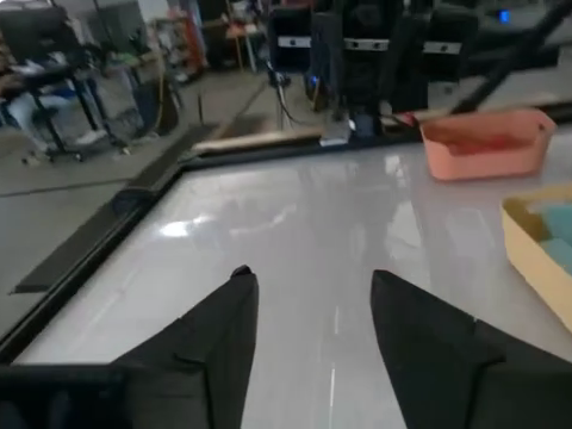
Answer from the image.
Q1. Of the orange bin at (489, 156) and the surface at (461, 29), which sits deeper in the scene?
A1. orange bin at (489, 156)

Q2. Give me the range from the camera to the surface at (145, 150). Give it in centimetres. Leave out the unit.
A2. 367.1

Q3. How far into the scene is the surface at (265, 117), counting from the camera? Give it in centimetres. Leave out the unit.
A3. 367.5

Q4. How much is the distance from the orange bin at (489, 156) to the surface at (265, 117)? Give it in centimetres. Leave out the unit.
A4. 333.1

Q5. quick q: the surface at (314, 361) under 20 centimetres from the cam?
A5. no

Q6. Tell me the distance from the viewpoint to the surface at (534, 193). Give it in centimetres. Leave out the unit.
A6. 35.2

